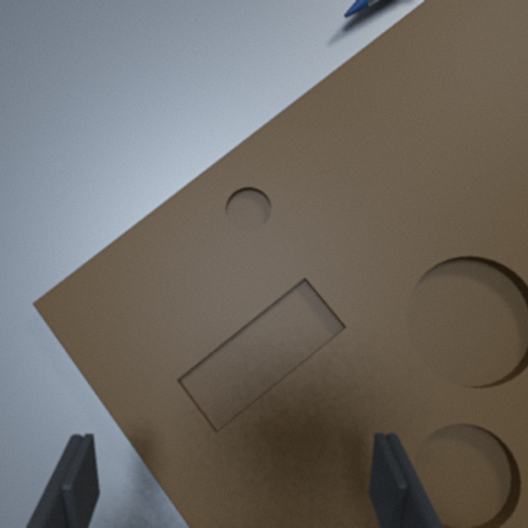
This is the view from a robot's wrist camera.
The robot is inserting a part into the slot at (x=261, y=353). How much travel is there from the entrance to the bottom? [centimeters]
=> around 0.4cm
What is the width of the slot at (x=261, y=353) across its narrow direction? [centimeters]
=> around 1.9cm
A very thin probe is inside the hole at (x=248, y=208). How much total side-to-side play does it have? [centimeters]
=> around 1.5cm
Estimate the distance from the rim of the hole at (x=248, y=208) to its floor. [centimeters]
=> around 0.3cm
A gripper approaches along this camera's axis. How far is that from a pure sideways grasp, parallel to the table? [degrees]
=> around 80°
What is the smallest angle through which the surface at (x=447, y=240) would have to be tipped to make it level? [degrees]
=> around 0°
